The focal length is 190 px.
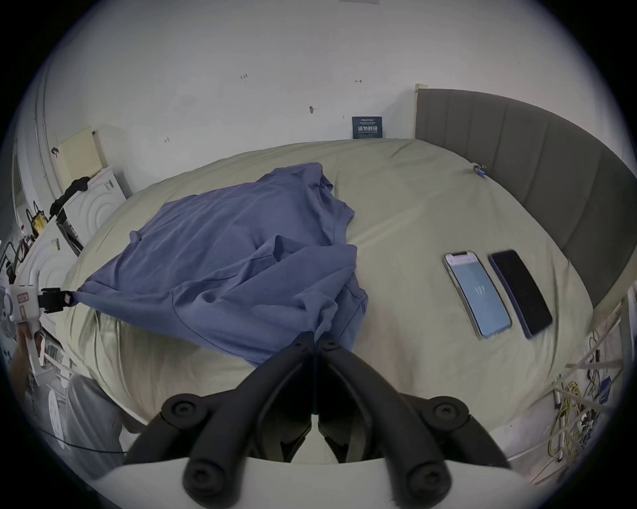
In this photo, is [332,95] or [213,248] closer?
[213,248]

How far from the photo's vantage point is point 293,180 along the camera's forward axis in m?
0.35

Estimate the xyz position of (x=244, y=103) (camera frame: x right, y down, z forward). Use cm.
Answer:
(-41.8, -85.6, 78.3)

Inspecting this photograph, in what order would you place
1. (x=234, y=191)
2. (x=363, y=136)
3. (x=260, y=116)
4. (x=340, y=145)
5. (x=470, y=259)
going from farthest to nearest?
1. (x=363, y=136)
2. (x=260, y=116)
3. (x=340, y=145)
4. (x=234, y=191)
5. (x=470, y=259)

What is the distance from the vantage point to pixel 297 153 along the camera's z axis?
2.324 feet

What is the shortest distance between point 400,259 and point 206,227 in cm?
31.3

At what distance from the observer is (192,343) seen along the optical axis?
0.20 meters

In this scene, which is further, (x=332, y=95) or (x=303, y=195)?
(x=332, y=95)

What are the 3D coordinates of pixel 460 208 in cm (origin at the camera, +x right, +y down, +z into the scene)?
(31.0, -10.1, 32.7)

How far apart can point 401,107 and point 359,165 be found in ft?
2.45

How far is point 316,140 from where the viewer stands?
0.97 metres

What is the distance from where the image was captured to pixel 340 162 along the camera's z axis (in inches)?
21.88

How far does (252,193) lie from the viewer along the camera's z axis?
0.33 meters

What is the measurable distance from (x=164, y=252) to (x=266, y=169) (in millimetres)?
463

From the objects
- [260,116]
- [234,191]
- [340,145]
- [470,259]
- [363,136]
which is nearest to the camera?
[470,259]

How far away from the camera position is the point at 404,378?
0.509 feet

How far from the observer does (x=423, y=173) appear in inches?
17.20

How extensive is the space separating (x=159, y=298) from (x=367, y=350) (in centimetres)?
25.8

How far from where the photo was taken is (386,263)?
0.866 ft

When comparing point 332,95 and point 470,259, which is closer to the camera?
point 470,259

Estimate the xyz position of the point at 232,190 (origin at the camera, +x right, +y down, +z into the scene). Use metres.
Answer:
(-0.183, -0.137, 0.357)

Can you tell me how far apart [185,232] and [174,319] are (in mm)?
170

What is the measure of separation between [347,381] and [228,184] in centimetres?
65.0
